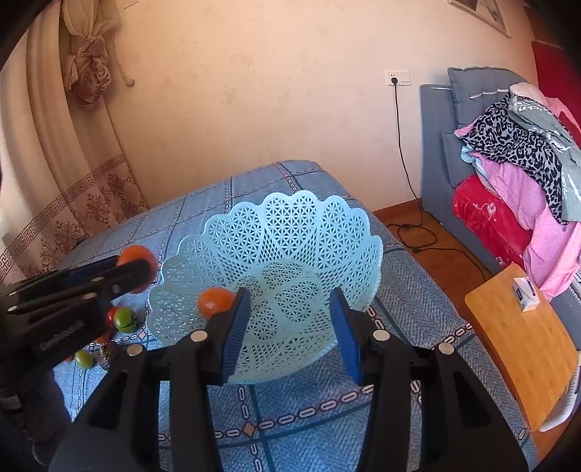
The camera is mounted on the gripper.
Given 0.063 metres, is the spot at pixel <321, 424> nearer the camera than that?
No

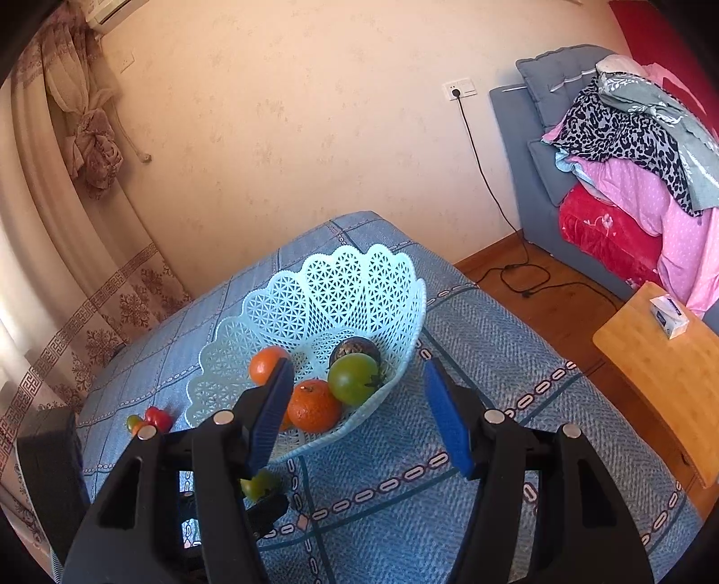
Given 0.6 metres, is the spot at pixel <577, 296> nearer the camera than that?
No

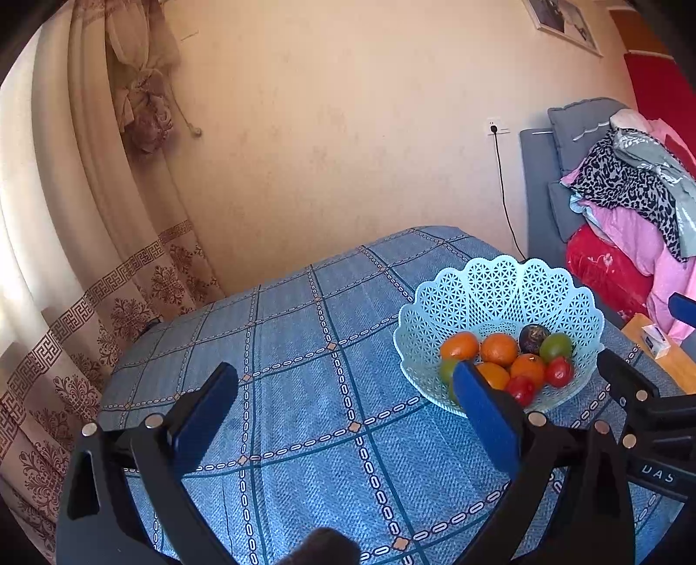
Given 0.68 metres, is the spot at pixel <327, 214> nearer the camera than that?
No

